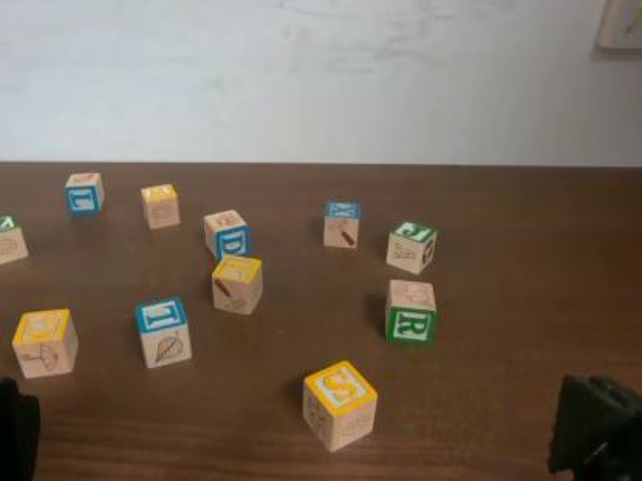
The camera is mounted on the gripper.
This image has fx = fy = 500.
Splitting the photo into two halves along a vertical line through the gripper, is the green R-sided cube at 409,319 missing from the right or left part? left
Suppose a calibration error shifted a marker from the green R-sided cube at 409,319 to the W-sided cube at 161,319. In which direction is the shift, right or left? left
